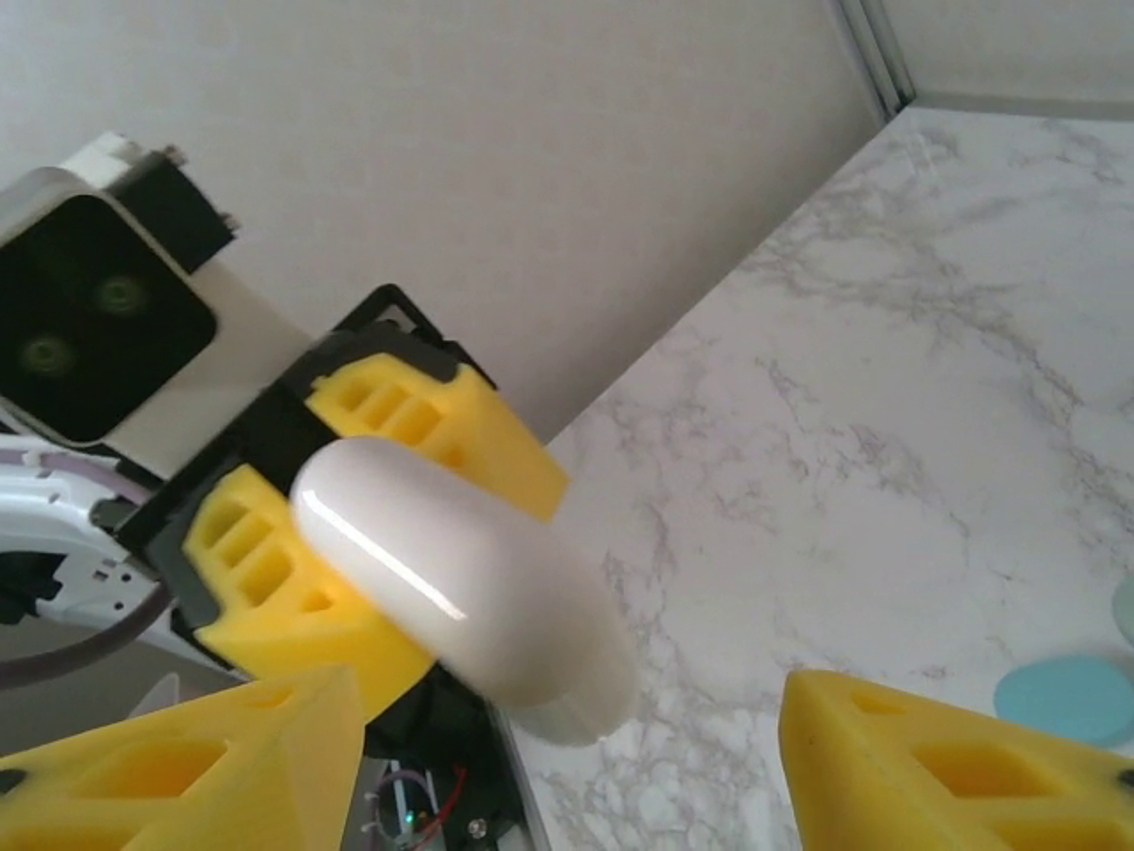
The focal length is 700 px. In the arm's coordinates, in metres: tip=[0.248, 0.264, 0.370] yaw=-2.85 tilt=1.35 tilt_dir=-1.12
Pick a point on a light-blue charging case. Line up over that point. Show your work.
Light-blue charging case: at (1064, 697)
Spot straight below the gripper: (570, 696)
Error right in the picture ≈ 0.062 m
Error up in the picture ≈ 0.122 m
Picture right, in the arm's axes = (cos(yaw), sin(yaw)) = (cos(-2.85), sin(-2.85)) = (-0.958, -0.287)
Picture up, in the arm's axes = (-sin(yaw), cos(yaw)) = (0.287, -0.958)
Move = error right · picture right + error up · picture up = 0.062 · (-0.958, -0.287) + 0.122 · (0.287, -0.958) = (-0.024, -0.135) m
New position = tip + move = (0.248, 0.264) + (-0.024, -0.135) = (0.224, 0.129) m
Distance to move = √((-0.024)² + (-0.135)²) = 0.137 m
Lined up before the move (within 0.02 m)? 0.137 ≥ 0.02, so no
